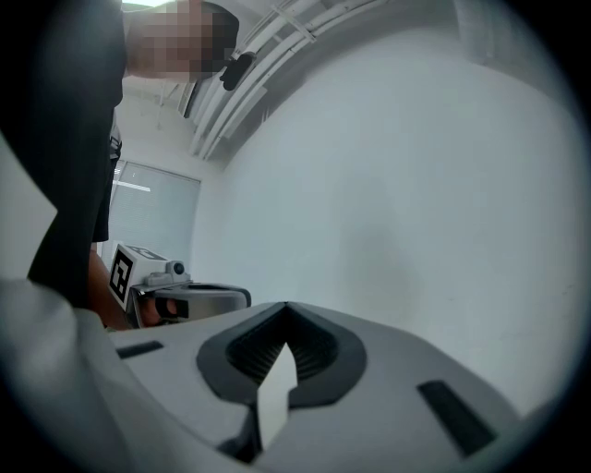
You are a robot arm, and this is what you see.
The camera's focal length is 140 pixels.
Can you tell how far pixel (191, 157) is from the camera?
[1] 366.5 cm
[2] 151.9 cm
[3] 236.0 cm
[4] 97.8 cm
2
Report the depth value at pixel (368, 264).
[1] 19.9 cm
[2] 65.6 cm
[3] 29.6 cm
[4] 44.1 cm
4
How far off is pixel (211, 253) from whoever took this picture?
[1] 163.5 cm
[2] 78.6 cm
1
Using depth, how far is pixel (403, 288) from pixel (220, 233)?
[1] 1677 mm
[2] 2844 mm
1
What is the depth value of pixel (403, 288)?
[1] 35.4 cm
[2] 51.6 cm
1
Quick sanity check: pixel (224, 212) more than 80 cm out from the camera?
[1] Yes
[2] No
1
